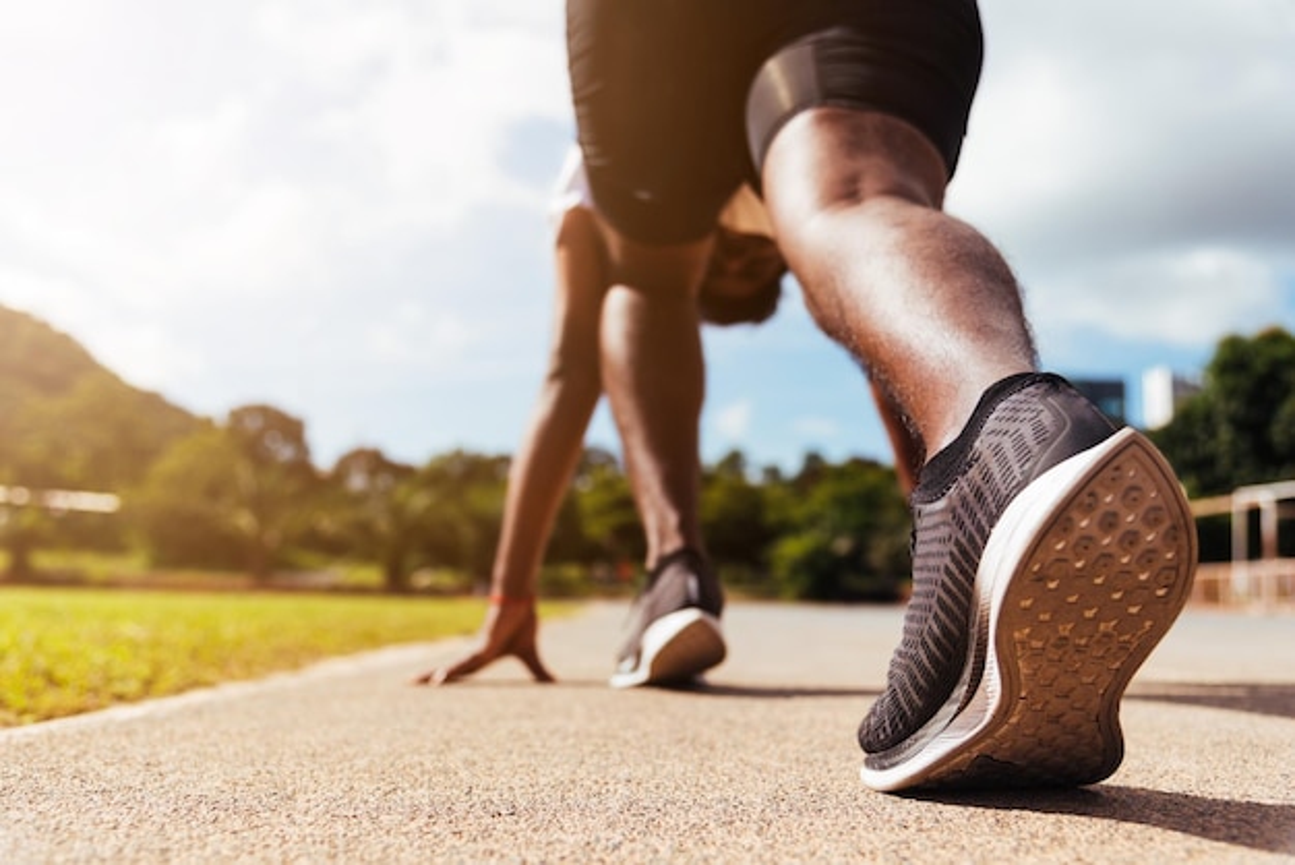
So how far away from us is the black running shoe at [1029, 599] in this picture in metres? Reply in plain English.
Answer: Estimated at 0.986 m.
